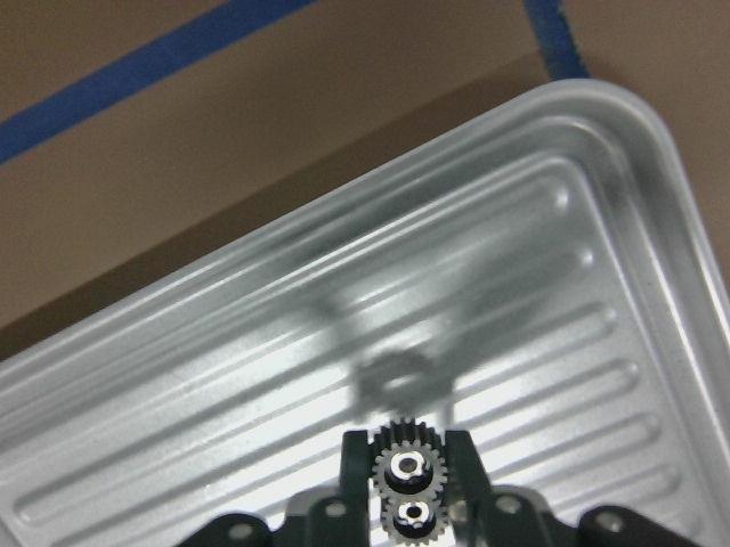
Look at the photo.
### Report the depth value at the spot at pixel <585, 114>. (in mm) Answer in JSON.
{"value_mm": 141}

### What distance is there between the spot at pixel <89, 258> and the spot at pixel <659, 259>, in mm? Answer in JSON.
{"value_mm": 170}

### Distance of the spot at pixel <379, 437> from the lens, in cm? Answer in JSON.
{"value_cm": 15.0}

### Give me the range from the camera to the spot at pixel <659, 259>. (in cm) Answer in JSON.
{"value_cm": 15.4}

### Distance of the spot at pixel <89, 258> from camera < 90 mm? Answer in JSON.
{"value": false}

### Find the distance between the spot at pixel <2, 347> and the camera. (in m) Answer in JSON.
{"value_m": 0.170}

